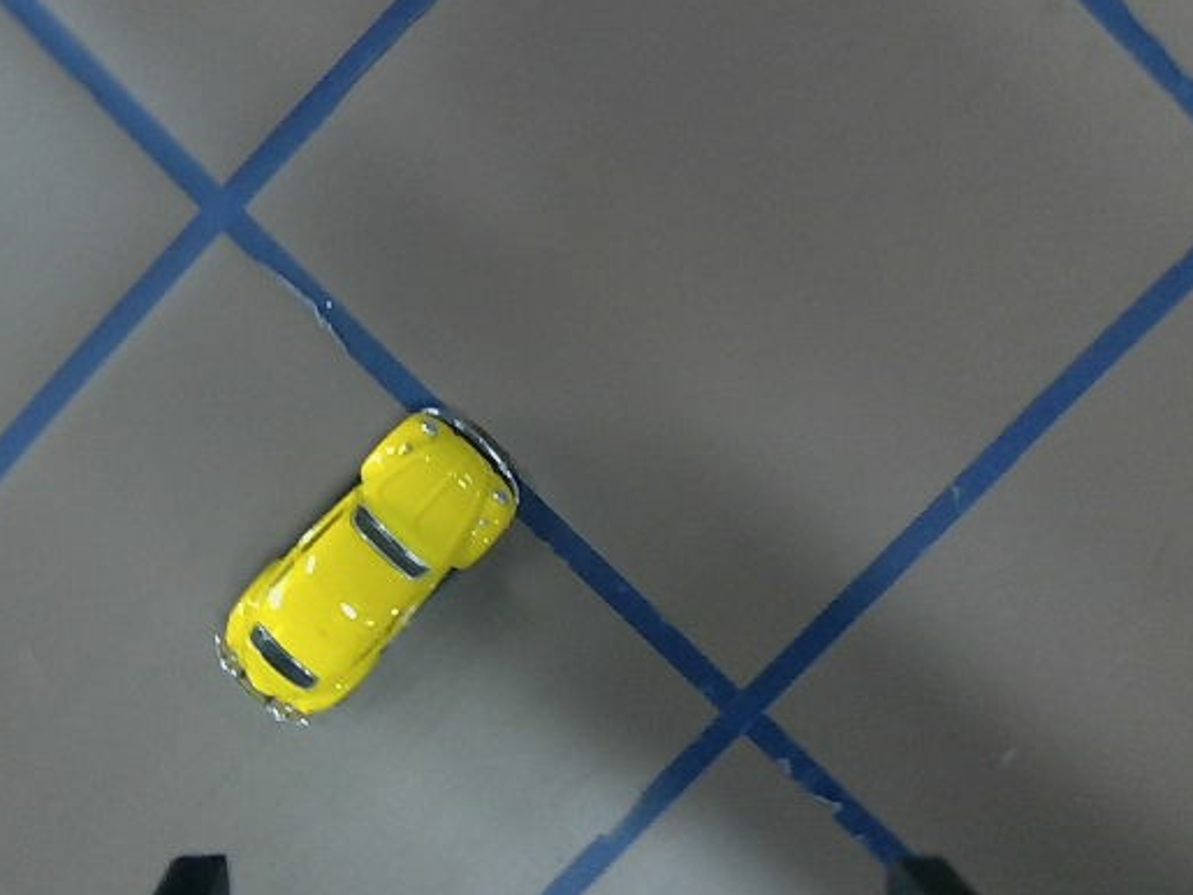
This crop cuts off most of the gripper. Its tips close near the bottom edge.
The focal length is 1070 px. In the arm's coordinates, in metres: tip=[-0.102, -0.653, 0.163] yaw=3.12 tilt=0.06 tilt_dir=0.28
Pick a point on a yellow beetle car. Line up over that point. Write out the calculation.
Yellow beetle car: at (309, 629)
Where the gripper would land: (542, 615)
Error right in the picture ≈ -0.067 m
Error up in the picture ≈ 0.002 m
Picture right, in the arm's axes = (cos(yaw), sin(yaw)) = (cos(3.12), sin(3.12)) = (-1.000, 0.022)
Picture up, in the arm's axes = (-sin(yaw), cos(yaw)) = (-0.022, -1.000)
Move = error right × picture right + error up × picture up = -0.067 × (-1.000, 0.022) + 0.002 × (-0.022, -1.000) = (0.067, -0.003) m
Target = tip + move = (-0.102, -0.653) + (0.067, -0.003) = (-0.035, -0.656) m
Distance to move = √(0.067² + (-0.003)²) = 0.067 m
Lined up already (within 0.02 m)? 0.067 ≥ 0.02, so no
